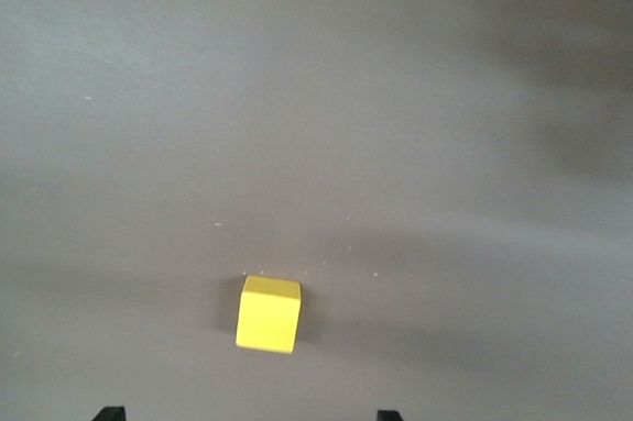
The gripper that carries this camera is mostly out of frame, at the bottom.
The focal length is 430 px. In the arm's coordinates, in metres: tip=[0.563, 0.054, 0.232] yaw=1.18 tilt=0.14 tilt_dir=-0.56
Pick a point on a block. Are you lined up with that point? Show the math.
Block: pixel (270, 305)
Going straight down, the gripper lands at: (275, 264)
Gap right in the image: about -0.003 m
Gap up in the image: about -0.023 m
Image right, in the arm's axes = (cos(yaw), sin(yaw)) = (cos(1.18), sin(1.18)) = (0.381, 0.925)
Image up, in the arm's axes = (-sin(yaw), cos(yaw)) = (-0.925, 0.381)
Move = gap right * image right + gap up * image up = -0.003 * (0.381, 0.925) + (-0.023) * (-0.925, 0.381) = (0.020, -0.012) m
Target = tip + move = (0.563, 0.054) + (0.020, -0.012) = (0.583, 0.042) m
Length of the move = sqrt(0.020^2 + (-0.012)^2) = 0.023 m
Lined up (within 0.02 m)? 0.023 >= 0.02, so no
